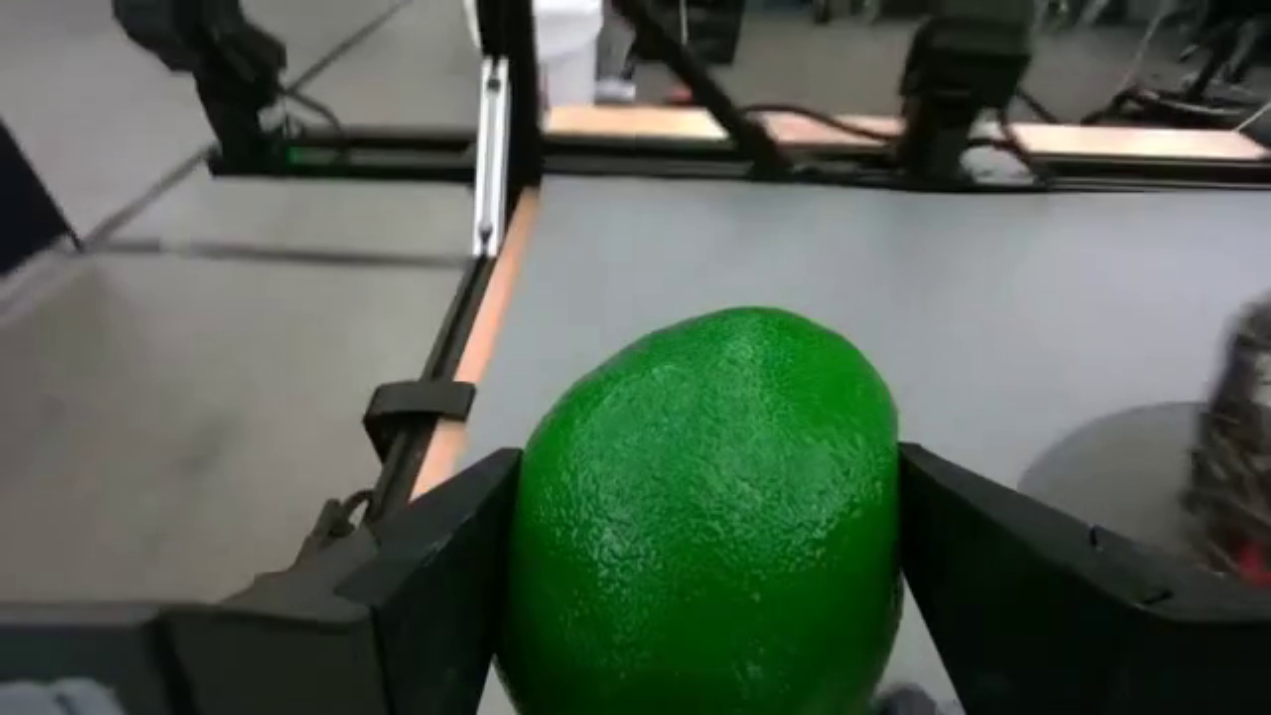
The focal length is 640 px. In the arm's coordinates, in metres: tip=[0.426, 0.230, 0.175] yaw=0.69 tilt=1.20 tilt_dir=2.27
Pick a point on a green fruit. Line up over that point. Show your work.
Green fruit: at (706, 525)
Spot straight below the gripper: (700, 468)
Gap right in the image ≈ -0.002 m
Gap up in the image ≈ -0.024 m
Image right, in the arm's axes = (cos(yaw), sin(yaw)) = (cos(0.69), sin(0.69)) = (0.771, 0.637)
Image up, in the arm's axes = (-sin(yaw), cos(yaw)) = (-0.637, 0.771)
Move = gap right × image right + gap up × image up = -0.002 × (0.771, 0.637) + (-0.024) × (-0.637, 0.771) = (0.014, -0.020) m
Goal = tip + move = (0.426, 0.230) + (0.014, -0.020) = (0.440, 0.210) m
Length of the move = √(0.014² + (-0.020)²) = 0.024 m
Lined up to begin with (within 0.02 m)? 0.024 ≥ 0.02, so no
